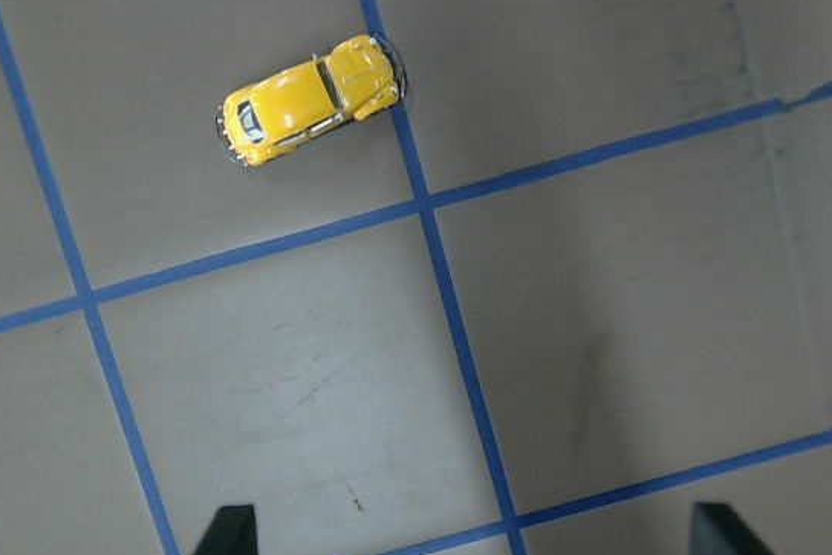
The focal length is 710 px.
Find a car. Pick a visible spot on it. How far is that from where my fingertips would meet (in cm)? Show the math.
Where the fingertips would meet: at (477, 516), depth ≈ 16.0 cm
Car: at (268, 118), depth ≈ 43.7 cm
Ahead = object depth - fingertip depth = 43.7 - 16.0 = 27.7 cm
Right of the fingertips ≈ -10.9 cm
Down from the fingertips ≈ -14.5 cm
Total distance = √(ahead² + right² + down²) = √(27.7² + (-10.9)² + (-14.5)²) = 33.1 cm
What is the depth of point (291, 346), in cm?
49.7
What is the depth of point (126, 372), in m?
0.496
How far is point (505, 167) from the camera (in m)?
0.485
